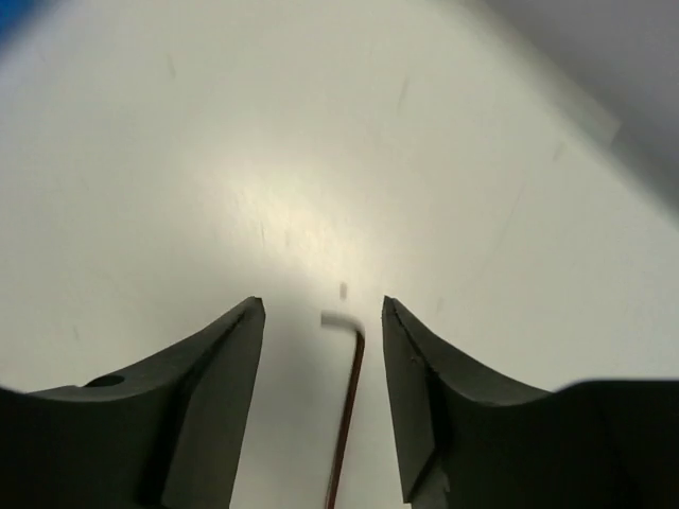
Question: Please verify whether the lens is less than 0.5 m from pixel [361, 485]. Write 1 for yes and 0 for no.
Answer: 1

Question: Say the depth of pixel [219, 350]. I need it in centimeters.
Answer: ~9.5 cm.

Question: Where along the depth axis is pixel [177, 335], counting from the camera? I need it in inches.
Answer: ~11.4 in.

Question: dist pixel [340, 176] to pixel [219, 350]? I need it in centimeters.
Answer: ~22.9 cm.

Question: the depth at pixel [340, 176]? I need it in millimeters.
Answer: ~306 mm.

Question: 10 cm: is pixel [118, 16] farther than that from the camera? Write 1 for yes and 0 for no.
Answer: 1

